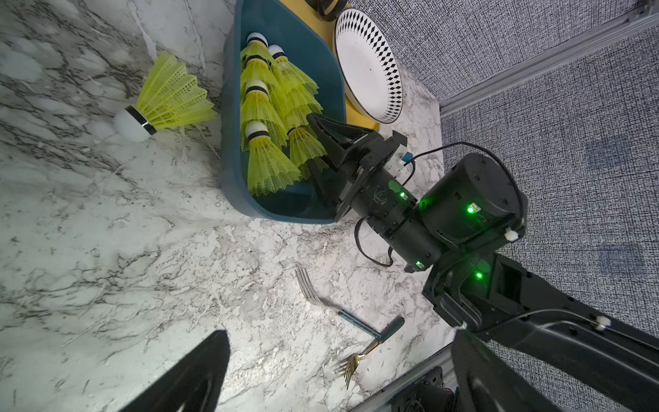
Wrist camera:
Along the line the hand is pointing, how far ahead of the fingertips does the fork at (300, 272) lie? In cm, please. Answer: Estimated 18.4 cm.
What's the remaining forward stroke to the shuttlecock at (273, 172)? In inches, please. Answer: Close to 7.2 in.
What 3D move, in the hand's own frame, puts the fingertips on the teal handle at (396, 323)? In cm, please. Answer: Shift 12.1 cm to the right, 30.6 cm down and 25.0 cm forward.
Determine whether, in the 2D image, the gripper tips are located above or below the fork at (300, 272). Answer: The gripper tips appear below the fork at (300, 272) in the 2D image.
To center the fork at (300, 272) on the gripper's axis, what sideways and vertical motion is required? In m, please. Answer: To center the fork at (300, 272) on the tool axis, the gripper moves 0.048 m to the left and 0.127 m down.
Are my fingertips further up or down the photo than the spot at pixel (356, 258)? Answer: The fingertips are further down in the photo.
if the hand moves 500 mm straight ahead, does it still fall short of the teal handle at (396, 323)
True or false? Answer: False.
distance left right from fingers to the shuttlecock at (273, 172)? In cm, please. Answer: Should be 6.9 cm to the left.
